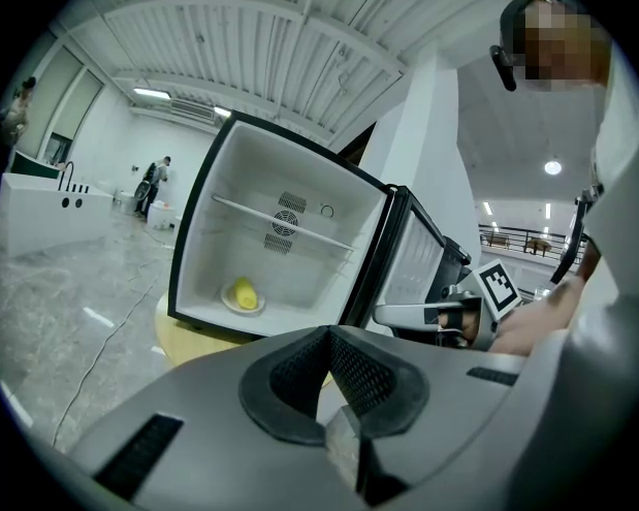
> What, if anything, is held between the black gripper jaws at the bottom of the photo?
The black gripper jaws do not appear to be holding anything.
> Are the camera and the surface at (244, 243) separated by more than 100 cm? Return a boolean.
False
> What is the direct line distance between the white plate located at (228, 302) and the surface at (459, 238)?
Roughly 117.5 cm.
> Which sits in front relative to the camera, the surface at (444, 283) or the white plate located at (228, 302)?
I'd say the white plate located at (228, 302).
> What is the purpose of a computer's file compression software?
File compression software reduces the size of files so that they take up less storage space and can be transferred more quickly.
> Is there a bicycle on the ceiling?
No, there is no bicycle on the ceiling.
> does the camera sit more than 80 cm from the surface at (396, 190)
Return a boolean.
False
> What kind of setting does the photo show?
The photo shows a spacious indoor area with white walls and a shiny grey floor.
